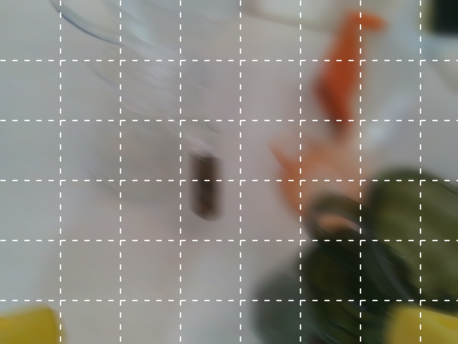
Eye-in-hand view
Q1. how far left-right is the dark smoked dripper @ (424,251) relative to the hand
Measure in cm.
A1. Roughly 13.6 centimetres right for the dark smoked dripper @ (424,251).

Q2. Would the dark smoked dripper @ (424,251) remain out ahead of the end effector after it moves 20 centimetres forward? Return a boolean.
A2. false

